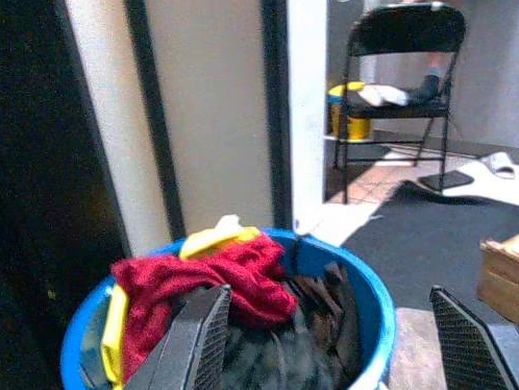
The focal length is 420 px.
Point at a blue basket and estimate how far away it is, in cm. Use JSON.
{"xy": [375, 310], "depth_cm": 42.7}
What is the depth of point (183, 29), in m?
0.93
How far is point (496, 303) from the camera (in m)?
1.10
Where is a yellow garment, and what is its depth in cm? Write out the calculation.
Location: (114, 331)
Opposite edges: (111, 381), (117, 285)
Size in the image = sqrt((117 - 111)^2 + (381 - 285)^2) = 96 px
Real size ≈ 9.8 cm
Distance from the camera = focal length * real size / size in the image = 420 * 9.8 / 96 = 42.9 cm
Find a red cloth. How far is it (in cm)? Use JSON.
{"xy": [153, 279], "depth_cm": 44.3}
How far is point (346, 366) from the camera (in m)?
0.47
